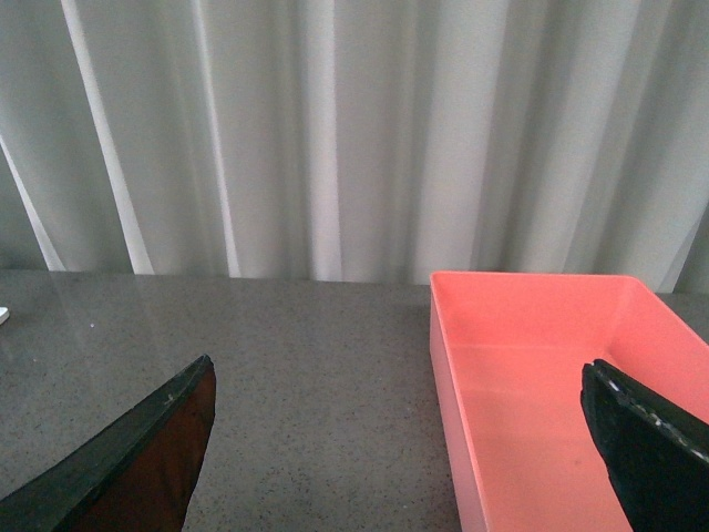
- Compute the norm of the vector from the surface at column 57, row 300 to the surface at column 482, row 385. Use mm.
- About 617 mm apart.
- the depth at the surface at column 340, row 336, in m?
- Looks like 0.580 m.
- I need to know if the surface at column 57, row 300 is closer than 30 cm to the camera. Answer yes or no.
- no
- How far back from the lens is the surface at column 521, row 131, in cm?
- Roughly 60.6 cm from the viewpoint.
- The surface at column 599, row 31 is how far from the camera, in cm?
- Close to 51.1 cm.
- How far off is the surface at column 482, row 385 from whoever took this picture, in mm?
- 496 mm, roughly.
